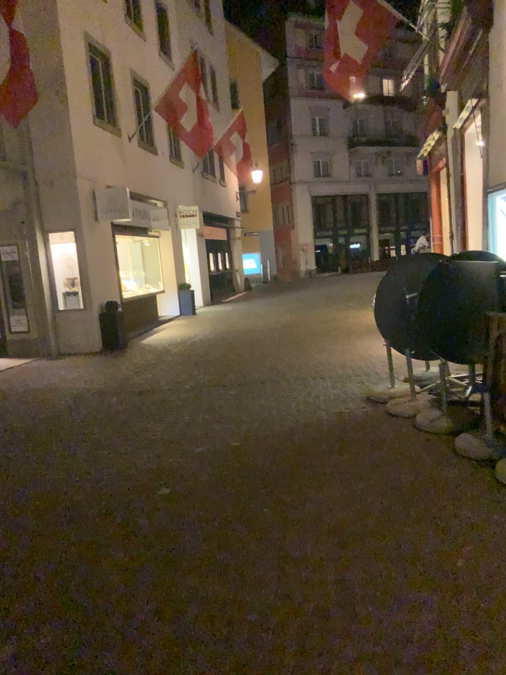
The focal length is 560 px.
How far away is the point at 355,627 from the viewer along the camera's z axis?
2172mm

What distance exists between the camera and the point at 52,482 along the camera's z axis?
4148 mm

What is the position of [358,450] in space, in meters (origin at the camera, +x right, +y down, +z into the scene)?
(0.75, 0.85, 3.96)

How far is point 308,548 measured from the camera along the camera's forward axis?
2771 millimetres

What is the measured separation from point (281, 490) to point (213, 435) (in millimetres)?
1391

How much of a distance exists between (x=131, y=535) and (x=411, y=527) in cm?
154

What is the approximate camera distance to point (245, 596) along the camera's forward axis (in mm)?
2467

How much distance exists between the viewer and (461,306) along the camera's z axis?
4500mm

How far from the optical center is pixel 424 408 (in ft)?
15.0

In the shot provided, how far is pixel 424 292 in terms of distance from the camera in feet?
15.7

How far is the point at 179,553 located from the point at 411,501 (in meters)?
1.29

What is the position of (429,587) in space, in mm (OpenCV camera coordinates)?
(740, 1073, 2338)

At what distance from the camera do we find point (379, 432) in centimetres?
427

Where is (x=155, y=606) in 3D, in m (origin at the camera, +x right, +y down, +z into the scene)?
(-0.43, 1.22, 2.49)

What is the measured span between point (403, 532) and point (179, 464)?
75.7 inches

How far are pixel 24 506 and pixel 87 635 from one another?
5.44 feet

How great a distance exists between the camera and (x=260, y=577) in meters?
2.58
